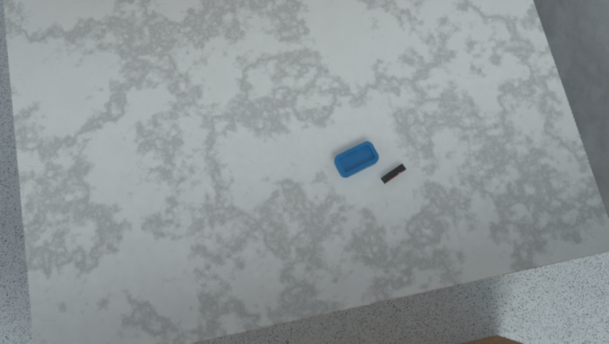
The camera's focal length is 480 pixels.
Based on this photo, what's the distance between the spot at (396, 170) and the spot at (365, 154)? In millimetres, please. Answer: 71 mm
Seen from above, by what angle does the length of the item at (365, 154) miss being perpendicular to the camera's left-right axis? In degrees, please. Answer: 64 degrees
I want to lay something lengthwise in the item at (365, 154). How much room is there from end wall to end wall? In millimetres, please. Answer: 70 mm
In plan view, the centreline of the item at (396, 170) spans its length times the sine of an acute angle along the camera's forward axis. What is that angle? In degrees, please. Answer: 34 degrees
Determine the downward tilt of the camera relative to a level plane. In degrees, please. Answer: 78 degrees
